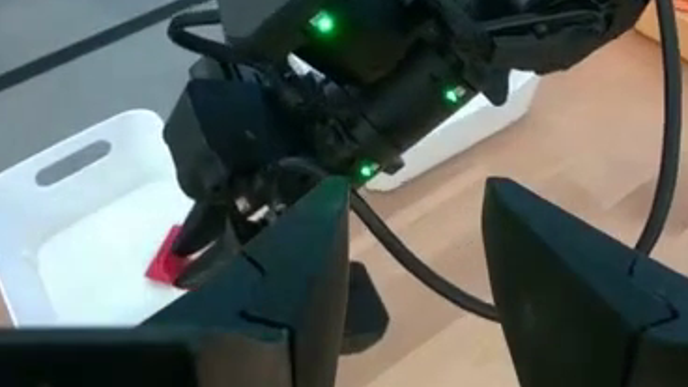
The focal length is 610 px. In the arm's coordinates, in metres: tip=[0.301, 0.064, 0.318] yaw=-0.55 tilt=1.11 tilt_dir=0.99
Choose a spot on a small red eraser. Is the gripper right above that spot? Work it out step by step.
Small red eraser: pixel (161, 275)
Going straight down, the gripper lands: below the image
Gap right in the image ≈ -0.140 m
Gap up in the image ≈ 0.154 m
Image right, in the arm's axes = (cos(yaw), sin(yaw)) = (cos(-0.55), sin(-0.55)) = (0.853, -0.523)
Image up, in the arm's axes = (-sin(yaw), cos(yaw)) = (0.523, 0.853)
Move = gap right * image right + gap up * image up = -0.140 * (0.853, -0.523) + 0.154 * (0.523, 0.853) = (-0.039, 0.205) m
Target = tip + move = (0.301, 0.064) + (-0.039, 0.205) = (0.262, 0.269) m
Length of the move = sqrt((-0.039)^2 + 0.205^2) = 0.209 m
Lined up (within 0.02 m)? 0.209 >= 0.02, so no
